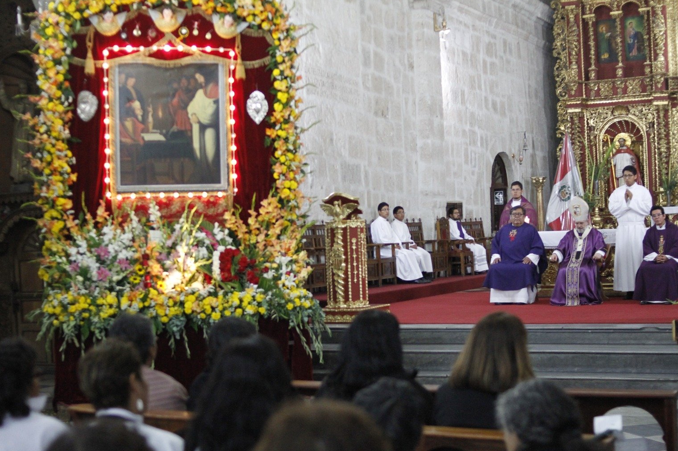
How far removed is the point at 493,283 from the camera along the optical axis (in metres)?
10.7

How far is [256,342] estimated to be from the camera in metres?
2.57

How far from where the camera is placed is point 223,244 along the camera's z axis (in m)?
7.21

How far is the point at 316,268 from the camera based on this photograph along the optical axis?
11.3 meters

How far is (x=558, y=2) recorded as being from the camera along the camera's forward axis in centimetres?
2005

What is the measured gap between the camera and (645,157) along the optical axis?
62.5 ft

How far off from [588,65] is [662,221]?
1031 centimetres

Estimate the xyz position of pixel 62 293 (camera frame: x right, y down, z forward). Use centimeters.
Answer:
(-207, 51, 695)

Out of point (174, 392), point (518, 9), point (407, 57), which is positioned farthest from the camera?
point (518, 9)

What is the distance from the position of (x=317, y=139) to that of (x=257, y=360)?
1025 cm

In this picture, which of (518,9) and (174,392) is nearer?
(174,392)

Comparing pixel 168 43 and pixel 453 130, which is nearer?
pixel 168 43

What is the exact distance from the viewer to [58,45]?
7.24 metres

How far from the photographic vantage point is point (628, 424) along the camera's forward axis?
6584 mm

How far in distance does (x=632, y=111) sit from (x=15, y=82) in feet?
42.9

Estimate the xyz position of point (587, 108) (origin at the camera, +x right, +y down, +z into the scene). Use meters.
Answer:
(5.26, -2.47, 19.72)

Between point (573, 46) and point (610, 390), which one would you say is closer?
point (610, 390)

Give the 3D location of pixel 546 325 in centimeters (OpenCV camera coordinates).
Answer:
(184, 88, 825)

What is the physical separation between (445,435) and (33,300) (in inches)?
305

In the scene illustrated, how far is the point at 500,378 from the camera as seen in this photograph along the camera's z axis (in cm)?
343

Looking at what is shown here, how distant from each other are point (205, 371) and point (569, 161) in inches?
573

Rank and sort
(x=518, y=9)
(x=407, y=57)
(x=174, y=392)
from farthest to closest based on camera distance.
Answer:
(x=518, y=9) > (x=407, y=57) > (x=174, y=392)

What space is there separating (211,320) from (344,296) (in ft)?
7.69
